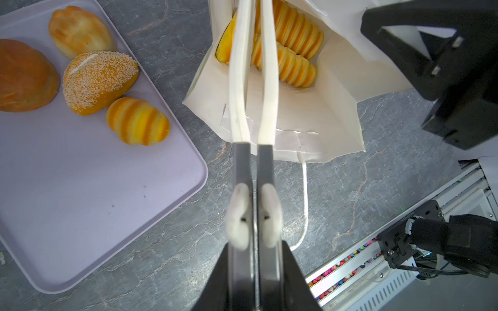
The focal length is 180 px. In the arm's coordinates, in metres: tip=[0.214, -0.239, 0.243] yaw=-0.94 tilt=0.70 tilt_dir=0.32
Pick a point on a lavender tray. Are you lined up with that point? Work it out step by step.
Lavender tray: pixel (80, 201)
Going straight down, the gripper lands at: (250, 254)
Gap right in the image ~ -0.207 m
Gap up in the image ~ 0.019 m
Image right, in the arm's axes = (cos(yaw), sin(yaw)) = (cos(-0.94), sin(-0.94)) = (0.590, -0.808)
Image up, in the arm's axes = (-sin(yaw), cos(yaw)) = (0.808, 0.590)
Move = gap right * image right + gap up * image up = -0.207 * (0.590, -0.808) + 0.019 * (0.808, 0.590) = (-0.107, 0.178) m
Target = tip + move = (0.214, -0.239) + (-0.107, 0.178) = (0.107, -0.061) m
Distance to move = sqrt((-0.107)**2 + 0.178**2) = 0.208 m
Lined up (within 0.02 m)? 0.208 >= 0.02, so no
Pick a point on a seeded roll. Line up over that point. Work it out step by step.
Seeded roll: pixel (99, 80)
Going straight down, the gripper lands at: (250, 254)
Gap right in the image ~ -0.178 m
Gap up in the image ~ 0.178 m
Image right, in the arm's axes = (cos(yaw), sin(yaw)) = (cos(-0.94), sin(-0.94)) = (0.590, -0.808)
Image up, in the arm's axes = (-sin(yaw), cos(yaw)) = (0.808, 0.590)
Move = gap right * image right + gap up * image up = -0.178 * (0.590, -0.808) + 0.178 * (0.808, 0.590) = (0.039, 0.249) m
Target = tip + move = (0.214, -0.239) + (0.039, 0.249) = (0.253, 0.010) m
Distance to move = sqrt(0.039**2 + 0.249**2) = 0.252 m
Lined up before moving (within 0.02 m)? 0.252 >= 0.02, so no
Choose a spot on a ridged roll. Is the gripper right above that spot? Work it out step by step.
Ridged roll: pixel (137, 121)
Going straight down, the gripper lands at: (250, 254)
Gap right in the image ~ -0.125 m
Gap up in the image ~ 0.127 m
Image right, in the arm's axes = (cos(yaw), sin(yaw)) = (cos(-0.94), sin(-0.94)) = (0.590, -0.808)
Image up, in the arm's axes = (-sin(yaw), cos(yaw)) = (0.808, 0.590)
Move = gap right * image right + gap up * image up = -0.125 * (0.590, -0.808) + 0.127 * (0.808, 0.590) = (0.029, 0.176) m
Target = tip + move = (0.214, -0.239) + (0.029, 0.176) = (0.243, -0.063) m
Distance to move = sqrt(0.029**2 + 0.176**2) = 0.178 m
Lined up (within 0.02 m)? 0.178 >= 0.02, so no
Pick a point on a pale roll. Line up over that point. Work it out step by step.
Pale roll: pixel (80, 29)
Going straight down, the gripper lands at: (250, 254)
Gap right in the image ~ -0.212 m
Gap up in the image ~ 0.253 m
Image right, in the arm's axes = (cos(yaw), sin(yaw)) = (cos(-0.94), sin(-0.94)) = (0.590, -0.808)
Image up, in the arm's axes = (-sin(yaw), cos(yaw)) = (0.808, 0.590)
Move = gap right * image right + gap up * image up = -0.212 * (0.590, -0.808) + 0.253 * (0.808, 0.590) = (0.079, 0.321) m
Target = tip + move = (0.214, -0.239) + (0.079, 0.321) = (0.293, 0.082) m
Distance to move = sqrt(0.079**2 + 0.321**2) = 0.331 m
Lined up before moving (within 0.02 m)? 0.331 >= 0.02, so no
